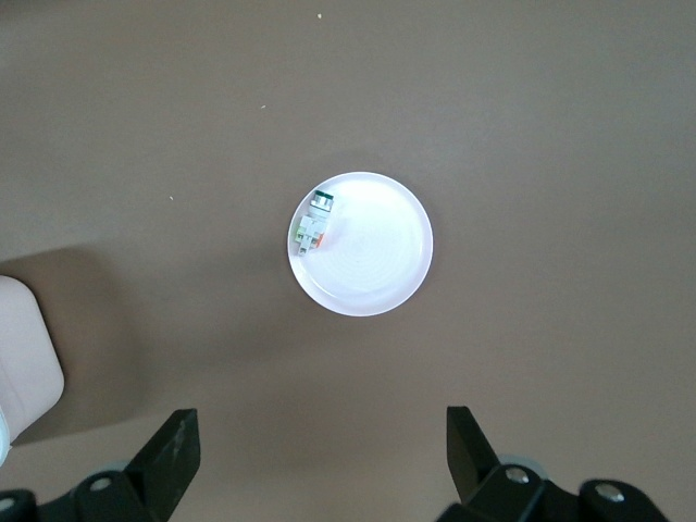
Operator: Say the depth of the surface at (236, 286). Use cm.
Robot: Roughly 56.5 cm
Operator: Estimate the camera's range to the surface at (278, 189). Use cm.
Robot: Roughly 54.5 cm
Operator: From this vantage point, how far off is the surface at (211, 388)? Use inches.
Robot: Roughly 23.2 in
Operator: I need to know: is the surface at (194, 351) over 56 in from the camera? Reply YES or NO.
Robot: NO
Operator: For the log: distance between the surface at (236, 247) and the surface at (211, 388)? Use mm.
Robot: Roughly 204 mm
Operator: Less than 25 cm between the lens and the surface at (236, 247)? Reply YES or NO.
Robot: NO
